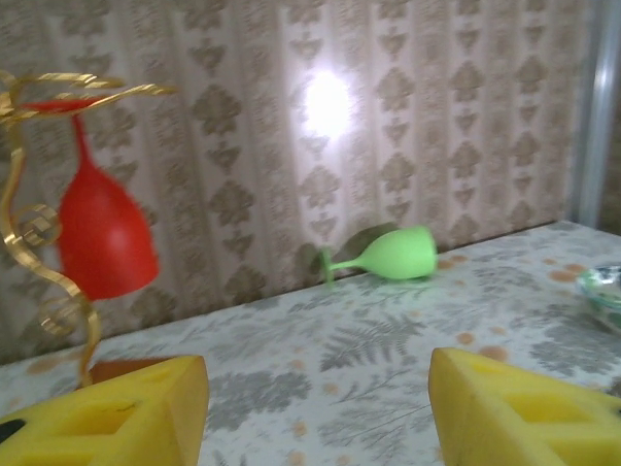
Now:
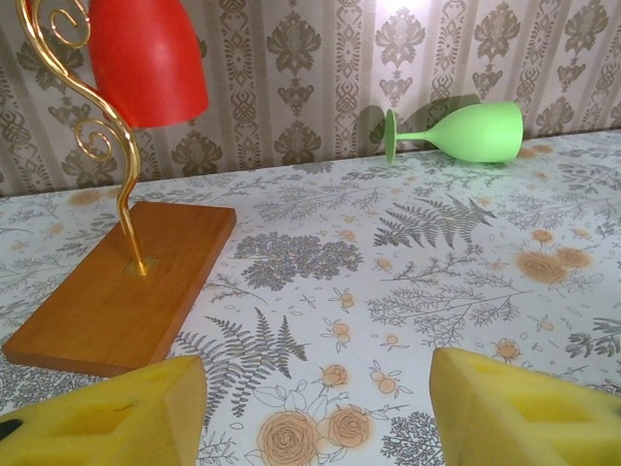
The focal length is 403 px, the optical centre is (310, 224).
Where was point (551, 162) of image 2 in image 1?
[466, 269]
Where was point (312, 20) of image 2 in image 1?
[246, 183]
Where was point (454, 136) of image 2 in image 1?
[381, 260]
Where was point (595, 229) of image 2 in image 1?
[508, 324]
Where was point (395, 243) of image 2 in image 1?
[340, 366]
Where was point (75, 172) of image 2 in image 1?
[34, 341]
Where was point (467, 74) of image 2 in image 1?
[382, 207]
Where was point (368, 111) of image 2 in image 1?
[304, 248]
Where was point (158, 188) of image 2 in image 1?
[117, 344]
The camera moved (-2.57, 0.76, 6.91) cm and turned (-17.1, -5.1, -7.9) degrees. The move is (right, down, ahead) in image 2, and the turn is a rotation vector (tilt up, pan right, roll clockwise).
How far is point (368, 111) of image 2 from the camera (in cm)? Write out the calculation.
Same point in image 1: (304, 248)
Lens distortion: small
Without the rotation = (304, 248) rotated by (17.1, 5.1, 7.9) degrees = (346, 127)
Shift in x = 346 - 368 = -22 px
Pixels from centre = 346 - 310 = 36 px
Depth = (focal length * move right - pixels from centre * move ahead) / shift = (403 * (-2.57) - 36 * 6.91) / (-22) = (-1035.71 - 248.76) / (-22) = -1284.47 / (-22) = 58.4 cm
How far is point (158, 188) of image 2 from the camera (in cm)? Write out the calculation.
Same point in image 1: (117, 344)
Lens distortion: small
Without the rotation = (117, 344) rotated by (17.1, 5.1, 7.9) degrees = (159, 196)
Shift in y = 196 - 188 = 8 px, too small to triangulate
Estimated depth ~ 53.3 cm
